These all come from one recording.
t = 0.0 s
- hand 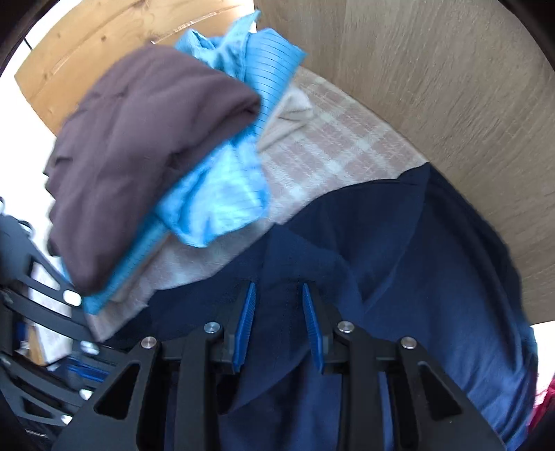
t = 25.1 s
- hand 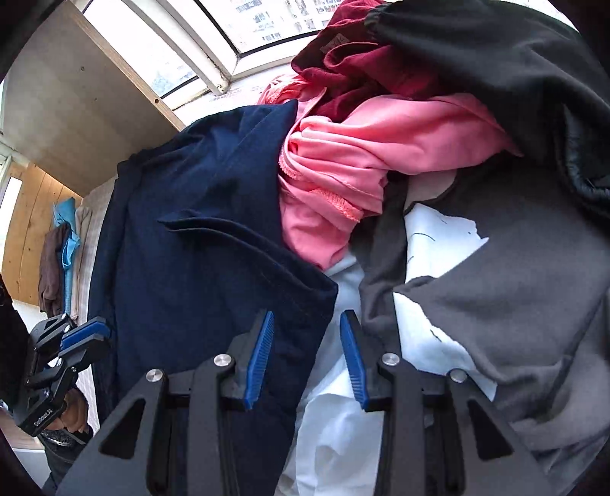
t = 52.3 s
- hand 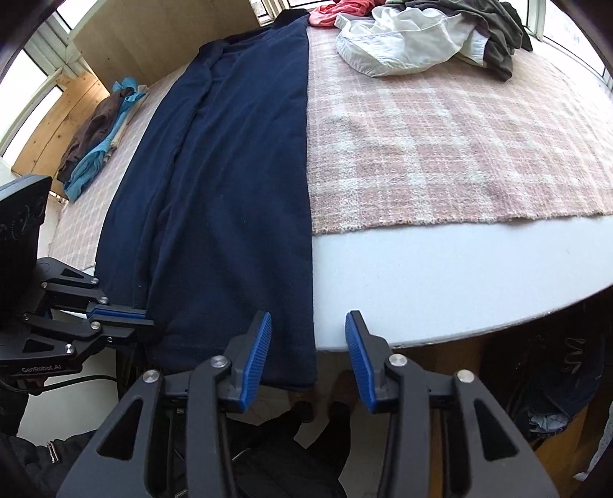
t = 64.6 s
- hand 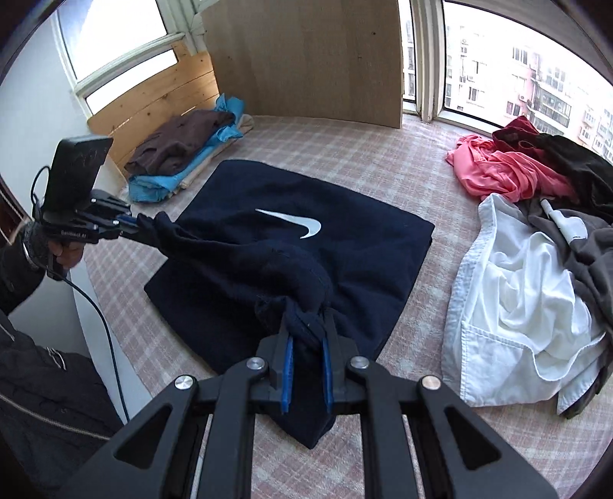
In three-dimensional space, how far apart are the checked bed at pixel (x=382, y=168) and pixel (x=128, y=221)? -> ~0.378 m
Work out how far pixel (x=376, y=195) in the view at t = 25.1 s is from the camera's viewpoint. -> ~0.124 m
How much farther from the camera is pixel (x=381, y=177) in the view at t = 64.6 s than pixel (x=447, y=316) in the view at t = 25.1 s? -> 0.263 m
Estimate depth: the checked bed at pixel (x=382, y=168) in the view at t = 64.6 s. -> ~0.352 m
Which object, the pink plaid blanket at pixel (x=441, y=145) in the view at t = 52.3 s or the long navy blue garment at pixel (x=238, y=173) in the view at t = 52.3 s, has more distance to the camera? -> the long navy blue garment
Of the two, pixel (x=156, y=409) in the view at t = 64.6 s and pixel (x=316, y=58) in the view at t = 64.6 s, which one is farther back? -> pixel (x=316, y=58) in the view at t = 64.6 s
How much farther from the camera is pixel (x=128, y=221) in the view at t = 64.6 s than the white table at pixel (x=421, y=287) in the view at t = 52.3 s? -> 0.101 m
